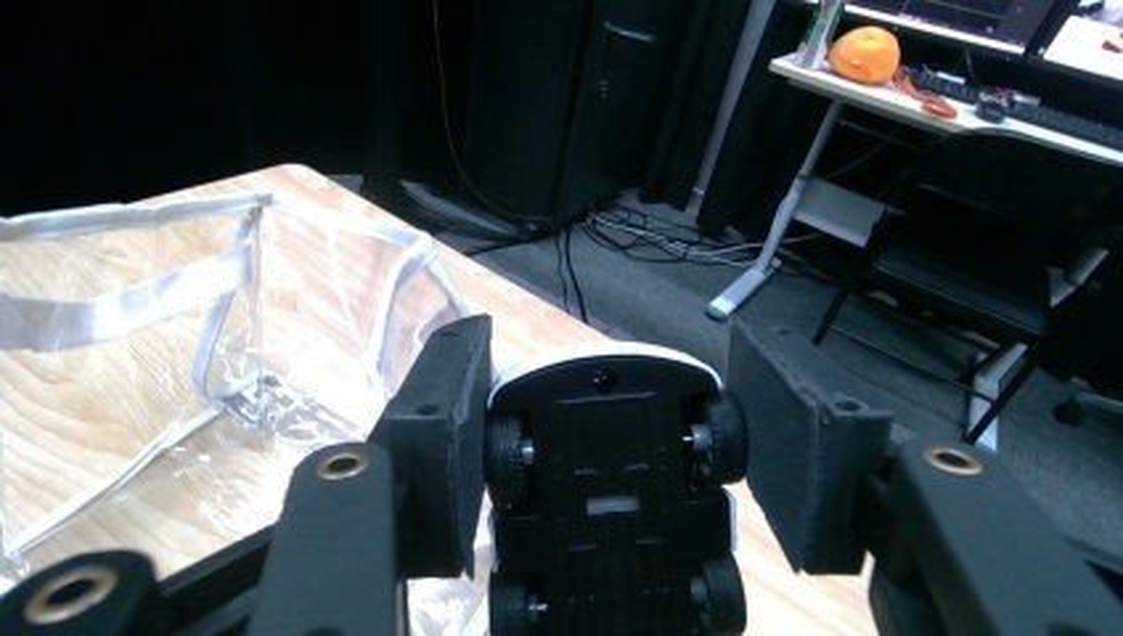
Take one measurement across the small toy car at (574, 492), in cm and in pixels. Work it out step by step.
Real size ≈ 3.8 cm
Edges: (491, 492), (727, 492)
Size in pixels = 727 - 491 = 236 px
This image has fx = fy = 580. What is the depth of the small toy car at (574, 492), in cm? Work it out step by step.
Depth = focal length × real size / size in pixels = 580 × 3.8 / 236 = 9.3 cm
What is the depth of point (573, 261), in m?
1.787
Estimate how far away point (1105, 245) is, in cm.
110.8
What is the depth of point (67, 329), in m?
0.276
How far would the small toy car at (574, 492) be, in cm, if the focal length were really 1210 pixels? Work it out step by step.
Depth = focal length × real size / size in pixels = 1210 × 3.8 / 236 = 19.5 cm
